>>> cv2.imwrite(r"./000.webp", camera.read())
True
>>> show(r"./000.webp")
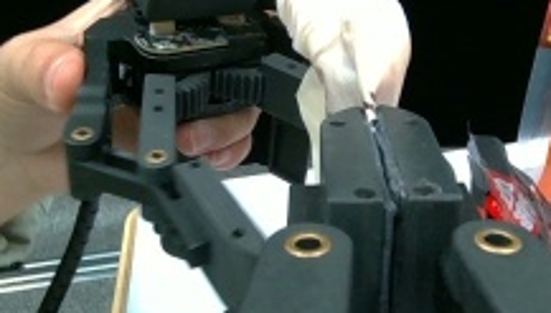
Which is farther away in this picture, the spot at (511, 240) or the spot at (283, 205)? the spot at (283, 205)
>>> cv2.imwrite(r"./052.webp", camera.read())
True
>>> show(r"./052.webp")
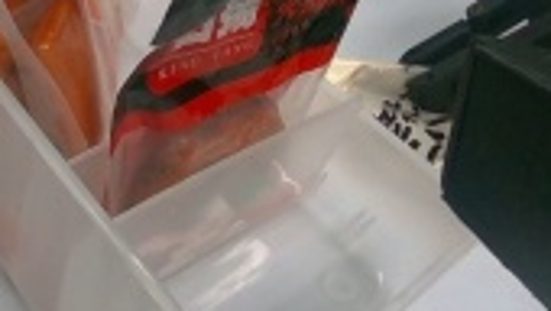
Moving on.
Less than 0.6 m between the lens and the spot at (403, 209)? yes
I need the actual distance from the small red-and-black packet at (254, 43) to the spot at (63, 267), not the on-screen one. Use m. around 0.082 m
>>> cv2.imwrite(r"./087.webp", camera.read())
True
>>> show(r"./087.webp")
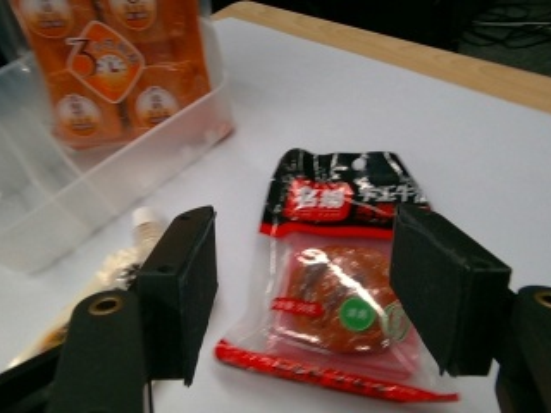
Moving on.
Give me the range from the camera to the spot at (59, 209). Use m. around 0.253 m
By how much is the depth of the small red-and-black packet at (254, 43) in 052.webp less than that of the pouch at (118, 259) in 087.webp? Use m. 0.054 m
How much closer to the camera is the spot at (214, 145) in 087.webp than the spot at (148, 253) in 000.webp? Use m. 0.082 m
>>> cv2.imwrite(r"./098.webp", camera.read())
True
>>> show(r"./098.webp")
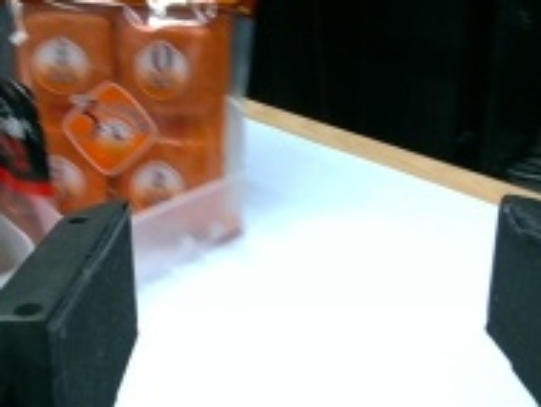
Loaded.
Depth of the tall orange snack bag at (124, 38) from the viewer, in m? around 0.410 m
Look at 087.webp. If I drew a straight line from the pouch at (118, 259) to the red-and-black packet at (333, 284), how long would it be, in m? around 0.151 m
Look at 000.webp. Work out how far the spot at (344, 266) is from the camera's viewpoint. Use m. around 0.065 m
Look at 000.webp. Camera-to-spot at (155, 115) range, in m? around 0.168 m
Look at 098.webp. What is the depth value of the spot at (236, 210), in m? around 0.434 m
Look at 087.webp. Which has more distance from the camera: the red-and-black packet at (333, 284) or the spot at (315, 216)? the spot at (315, 216)
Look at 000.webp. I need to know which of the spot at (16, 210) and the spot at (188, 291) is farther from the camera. the spot at (188, 291)
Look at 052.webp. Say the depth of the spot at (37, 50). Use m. around 0.196 m
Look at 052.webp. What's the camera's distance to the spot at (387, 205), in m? around 0.285 m
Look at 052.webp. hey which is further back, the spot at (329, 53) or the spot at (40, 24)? the spot at (329, 53)
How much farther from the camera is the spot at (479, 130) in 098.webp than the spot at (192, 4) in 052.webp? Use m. 1.562 m
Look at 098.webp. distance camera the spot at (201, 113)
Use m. around 0.425 m
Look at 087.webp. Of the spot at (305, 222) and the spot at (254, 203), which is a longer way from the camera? the spot at (254, 203)
